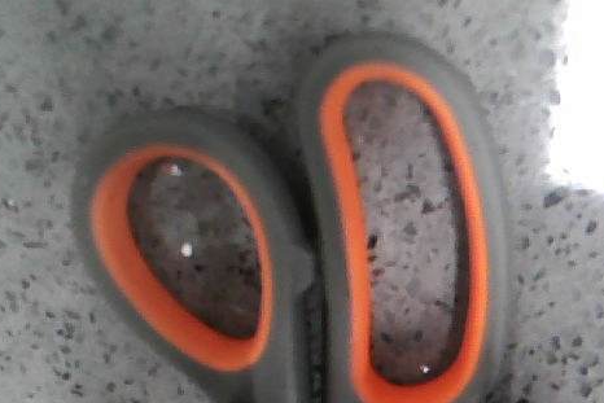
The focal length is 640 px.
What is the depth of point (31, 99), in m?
0.121
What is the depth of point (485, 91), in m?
0.114
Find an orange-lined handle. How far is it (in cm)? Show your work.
Pixel: (388, 398)
Edges: (343, 246), (483, 228)
Span in pixels = sqrt((483 - 343)^2 + (246 - 228)^2) = 141 px
Real span ≈ 2.5 cm
Distance from the camera = focal length * real span / span in pixels = 640 * 2.5 / 141 = 11.3 cm
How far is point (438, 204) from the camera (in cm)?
12.0
